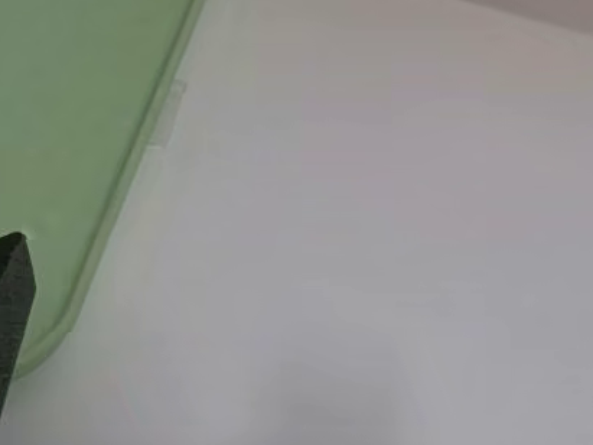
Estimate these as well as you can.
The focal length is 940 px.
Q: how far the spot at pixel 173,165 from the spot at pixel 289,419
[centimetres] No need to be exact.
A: about 10 centimetres
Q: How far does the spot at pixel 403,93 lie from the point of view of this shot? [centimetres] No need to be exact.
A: about 35 centimetres
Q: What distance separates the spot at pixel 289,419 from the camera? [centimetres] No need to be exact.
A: about 27 centimetres
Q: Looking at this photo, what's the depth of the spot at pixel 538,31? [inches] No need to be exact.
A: about 15 inches
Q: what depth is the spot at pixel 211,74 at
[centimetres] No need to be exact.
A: about 35 centimetres
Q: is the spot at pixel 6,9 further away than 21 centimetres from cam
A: yes
